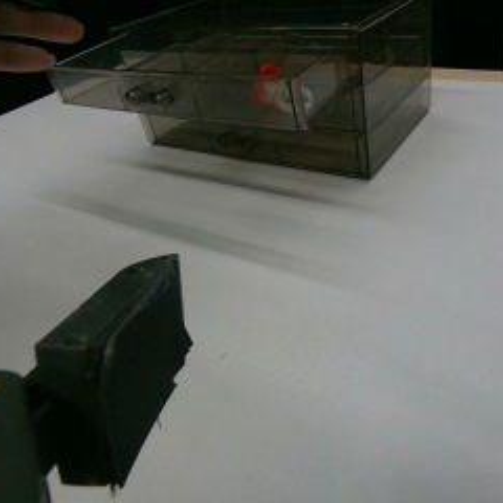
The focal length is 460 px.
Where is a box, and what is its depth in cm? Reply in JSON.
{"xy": [283, 82], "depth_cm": 24.3}
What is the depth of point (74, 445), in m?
0.067
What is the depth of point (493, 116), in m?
0.391
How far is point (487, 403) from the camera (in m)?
0.187
